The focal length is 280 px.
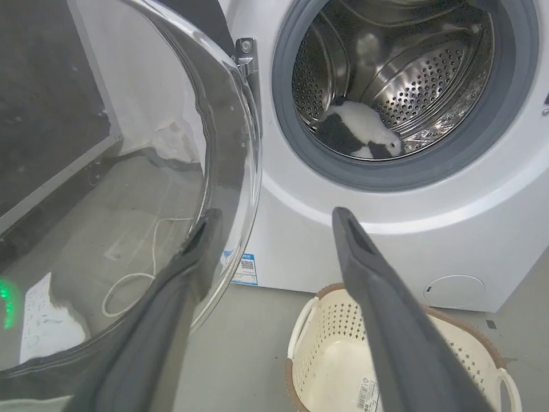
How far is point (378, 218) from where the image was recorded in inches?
19.75

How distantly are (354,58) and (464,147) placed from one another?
40.8cm

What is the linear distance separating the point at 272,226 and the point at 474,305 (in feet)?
1.52

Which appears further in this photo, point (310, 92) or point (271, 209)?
point (310, 92)

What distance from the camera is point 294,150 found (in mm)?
455

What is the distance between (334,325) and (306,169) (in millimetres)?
328

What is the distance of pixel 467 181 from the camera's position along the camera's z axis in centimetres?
42.8

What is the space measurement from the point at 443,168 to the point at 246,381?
51.9 cm

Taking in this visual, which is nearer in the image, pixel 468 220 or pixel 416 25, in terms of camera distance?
pixel 468 220

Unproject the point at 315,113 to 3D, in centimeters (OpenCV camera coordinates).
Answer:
(9.4, -21.2, 63.5)

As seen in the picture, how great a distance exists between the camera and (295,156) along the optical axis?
0.46 meters

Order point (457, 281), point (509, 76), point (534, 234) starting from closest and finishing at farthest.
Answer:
point (509, 76), point (534, 234), point (457, 281)

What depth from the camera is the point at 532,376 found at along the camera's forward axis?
1.655ft

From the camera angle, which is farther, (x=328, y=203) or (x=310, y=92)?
(x=310, y=92)

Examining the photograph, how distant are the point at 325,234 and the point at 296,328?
0.18m

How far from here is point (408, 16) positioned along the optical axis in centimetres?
58.7

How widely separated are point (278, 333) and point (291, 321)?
0.04 metres

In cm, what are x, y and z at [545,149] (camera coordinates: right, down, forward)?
(38.6, -8.0, 37.2)

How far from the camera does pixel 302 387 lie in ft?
1.65

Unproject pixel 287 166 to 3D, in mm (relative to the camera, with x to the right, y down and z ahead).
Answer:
(22, -67, 477)

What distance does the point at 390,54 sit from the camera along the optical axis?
656 millimetres

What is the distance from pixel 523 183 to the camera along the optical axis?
396 millimetres

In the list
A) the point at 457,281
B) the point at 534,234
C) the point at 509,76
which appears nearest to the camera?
the point at 509,76
